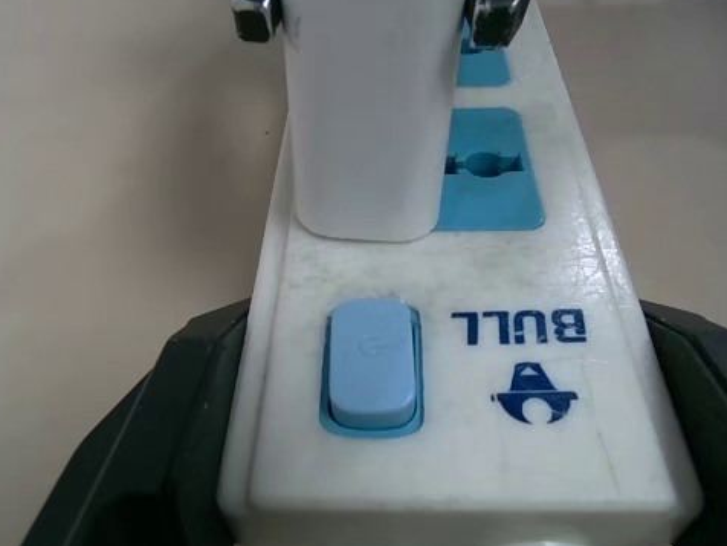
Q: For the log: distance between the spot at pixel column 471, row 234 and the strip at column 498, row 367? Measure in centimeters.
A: 2.6 centimeters
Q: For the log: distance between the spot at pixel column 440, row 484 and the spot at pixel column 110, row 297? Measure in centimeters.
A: 8.8 centimeters
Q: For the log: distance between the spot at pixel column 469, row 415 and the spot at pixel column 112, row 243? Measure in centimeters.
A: 9.8 centimeters
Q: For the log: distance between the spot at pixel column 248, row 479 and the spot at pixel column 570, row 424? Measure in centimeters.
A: 4.1 centimeters
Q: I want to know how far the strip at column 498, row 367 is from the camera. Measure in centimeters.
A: 8.2 centimeters
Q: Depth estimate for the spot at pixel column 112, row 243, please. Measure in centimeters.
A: 14.0 centimeters
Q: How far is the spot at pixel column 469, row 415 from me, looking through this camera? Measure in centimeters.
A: 7.8 centimeters
